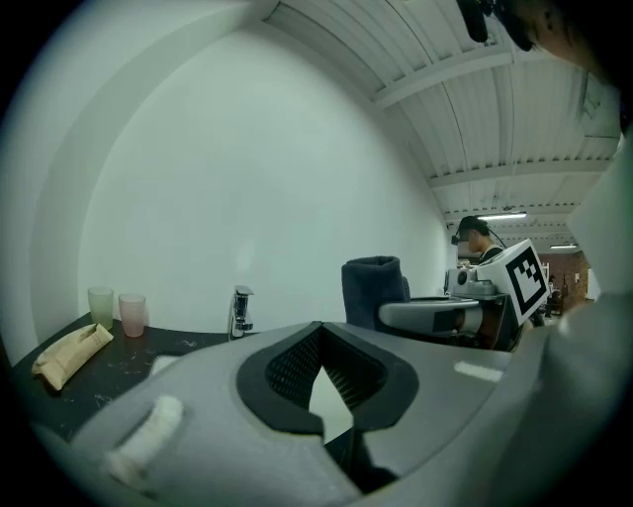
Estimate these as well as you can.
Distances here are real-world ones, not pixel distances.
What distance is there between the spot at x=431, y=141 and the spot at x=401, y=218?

It's about 1.469 meters.

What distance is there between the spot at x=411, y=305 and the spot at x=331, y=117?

It's about 1.062 meters.

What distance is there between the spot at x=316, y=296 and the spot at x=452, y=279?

It's about 4.085 meters.

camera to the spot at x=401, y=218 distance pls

It's about 1.263 meters away.

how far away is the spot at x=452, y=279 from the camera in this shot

2.944 meters, roughly.

